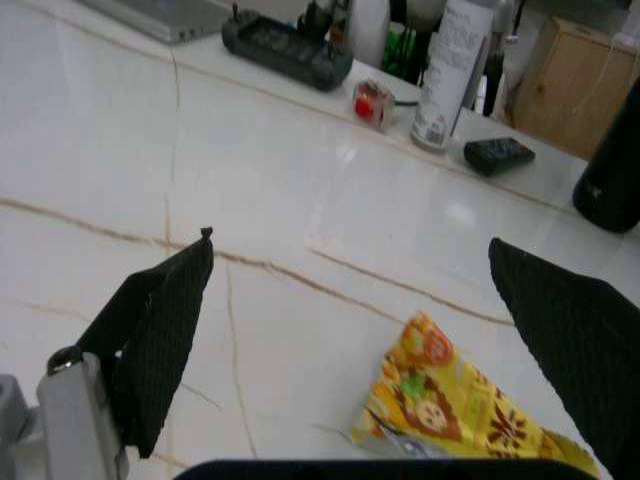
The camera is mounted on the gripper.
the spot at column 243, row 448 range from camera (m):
0.173
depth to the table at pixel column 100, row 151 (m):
0.307
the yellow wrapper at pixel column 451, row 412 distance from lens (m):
0.185
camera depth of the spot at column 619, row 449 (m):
0.072
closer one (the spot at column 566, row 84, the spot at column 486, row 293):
spot at column 486, row 293
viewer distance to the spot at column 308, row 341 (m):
0.222
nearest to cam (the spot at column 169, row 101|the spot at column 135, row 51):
spot at column 169, row 101
